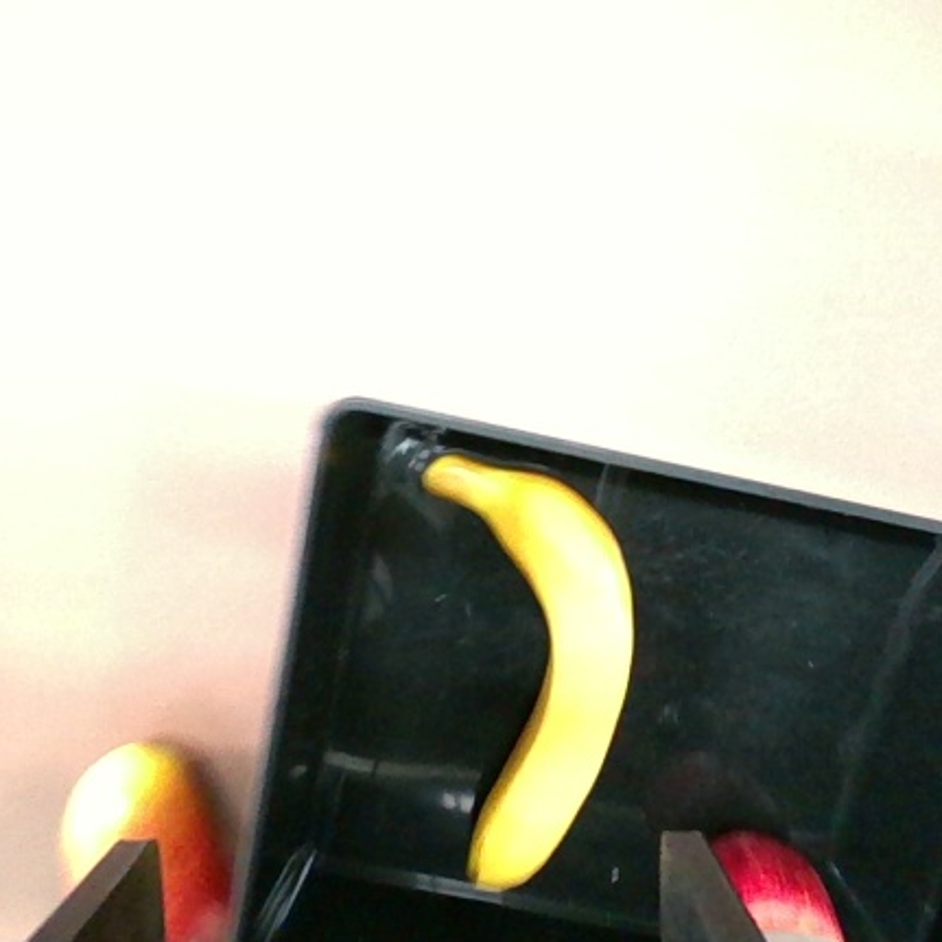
[INFO] the red-yellow mango at (x=138, y=822) depth along approach from the jaw tips: 178 mm.
[INFO] fingertip move to the apple at (x=779, y=886): Right 137 mm, down 98 mm, forward 173 mm.
[INFO] end effector tip to the banana at (x=554, y=665) distance: 182 mm.
